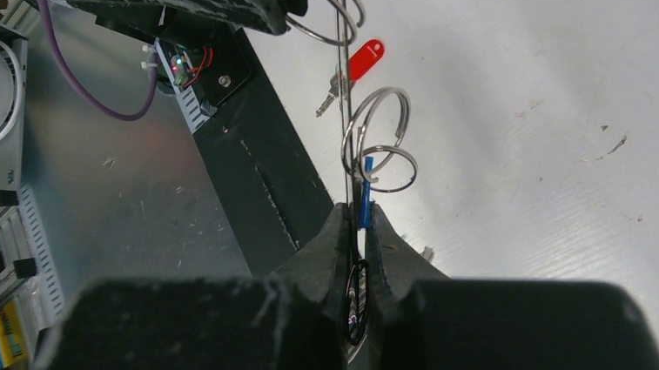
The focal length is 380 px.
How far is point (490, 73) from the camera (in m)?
0.320
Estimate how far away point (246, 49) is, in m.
0.425
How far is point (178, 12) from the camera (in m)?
0.387
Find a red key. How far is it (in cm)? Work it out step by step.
Position in the image: (368, 56)
Edges: (349, 74), (381, 42)
Span in the image = √((381 − 349)² + (74 − 42)²) = 45 px
True span ≈ 4.3 cm
Depth = focal length × true span ÷ span in the image = 380 × 4.3 ÷ 45 = 36.3 cm
